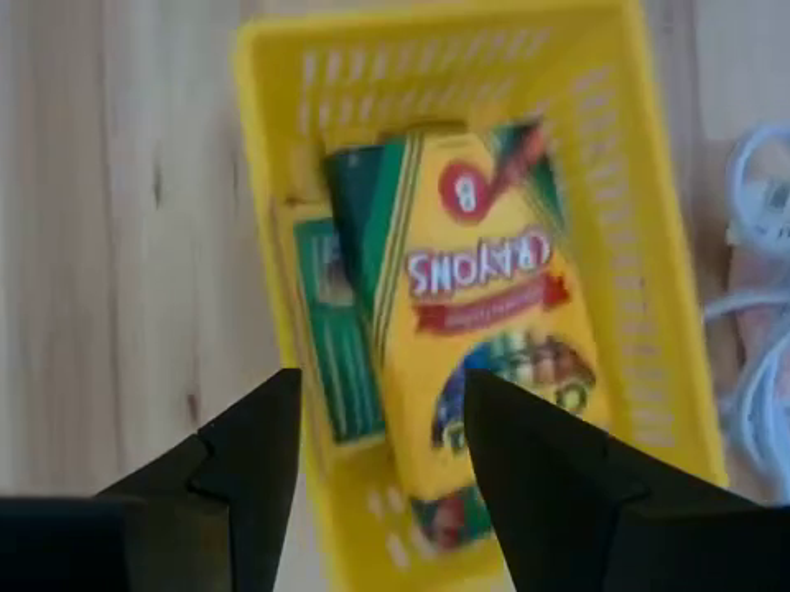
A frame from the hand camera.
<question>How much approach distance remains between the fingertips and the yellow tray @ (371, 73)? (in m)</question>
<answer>Roughly 0.074m</answer>
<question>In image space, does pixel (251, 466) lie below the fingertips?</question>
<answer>Yes</answer>
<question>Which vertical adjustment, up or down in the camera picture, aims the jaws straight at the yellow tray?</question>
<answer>Up</answer>
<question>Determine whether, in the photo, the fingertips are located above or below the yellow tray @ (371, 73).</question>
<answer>Below</answer>
